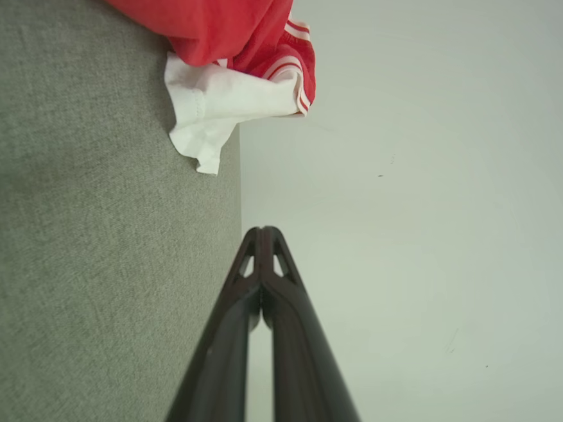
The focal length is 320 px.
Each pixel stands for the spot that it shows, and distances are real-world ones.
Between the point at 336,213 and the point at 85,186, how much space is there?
43.0cm

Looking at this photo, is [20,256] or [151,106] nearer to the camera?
[20,256]

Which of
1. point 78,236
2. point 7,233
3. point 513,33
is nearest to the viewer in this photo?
point 7,233

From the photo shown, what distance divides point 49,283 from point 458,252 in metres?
0.539

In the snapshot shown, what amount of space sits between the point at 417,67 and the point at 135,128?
0.416m

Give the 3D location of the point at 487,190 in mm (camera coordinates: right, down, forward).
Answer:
(301, -30, 481)

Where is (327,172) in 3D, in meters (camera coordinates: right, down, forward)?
(0.070, -0.060, 0.501)

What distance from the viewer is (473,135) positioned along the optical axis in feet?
1.508

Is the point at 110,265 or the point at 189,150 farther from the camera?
the point at 189,150

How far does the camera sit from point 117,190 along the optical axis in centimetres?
14.6

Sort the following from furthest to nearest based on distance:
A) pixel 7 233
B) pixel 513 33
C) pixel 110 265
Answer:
pixel 513 33 > pixel 110 265 > pixel 7 233

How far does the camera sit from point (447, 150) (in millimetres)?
467

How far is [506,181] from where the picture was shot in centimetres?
47.6

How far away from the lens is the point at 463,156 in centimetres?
46.8

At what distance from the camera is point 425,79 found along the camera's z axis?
44.2 centimetres

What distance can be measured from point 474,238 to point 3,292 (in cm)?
56.2

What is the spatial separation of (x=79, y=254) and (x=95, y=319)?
0.036m

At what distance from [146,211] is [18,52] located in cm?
10.0

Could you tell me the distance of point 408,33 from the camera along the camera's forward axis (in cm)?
42.7

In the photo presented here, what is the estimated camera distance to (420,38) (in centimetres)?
42.8

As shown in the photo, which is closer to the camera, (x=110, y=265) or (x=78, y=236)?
(x=78, y=236)

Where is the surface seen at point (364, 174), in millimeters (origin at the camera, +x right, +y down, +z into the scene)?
(126, -57, 491)

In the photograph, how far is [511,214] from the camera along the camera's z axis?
490mm
